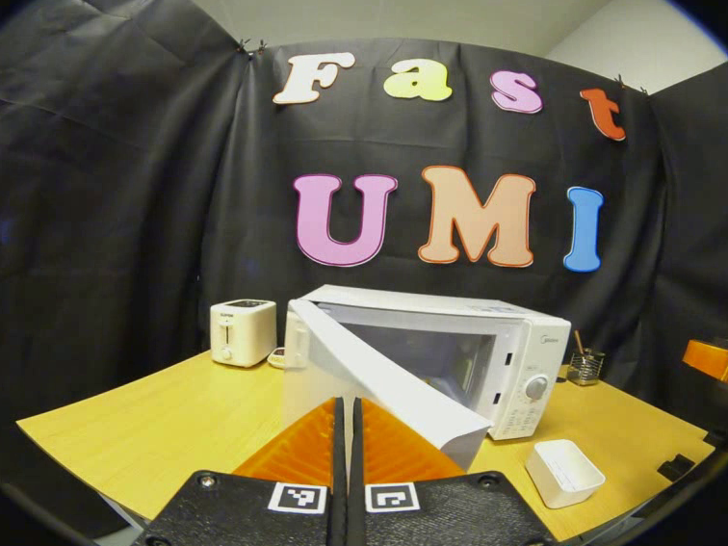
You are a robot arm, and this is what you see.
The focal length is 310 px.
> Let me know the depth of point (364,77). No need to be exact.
0.87 meters
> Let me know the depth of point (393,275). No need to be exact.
0.84 meters
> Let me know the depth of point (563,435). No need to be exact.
0.38 meters
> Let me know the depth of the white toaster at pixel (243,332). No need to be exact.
0.66 meters
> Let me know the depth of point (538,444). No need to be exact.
0.30 meters
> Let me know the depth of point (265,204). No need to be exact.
0.91 meters
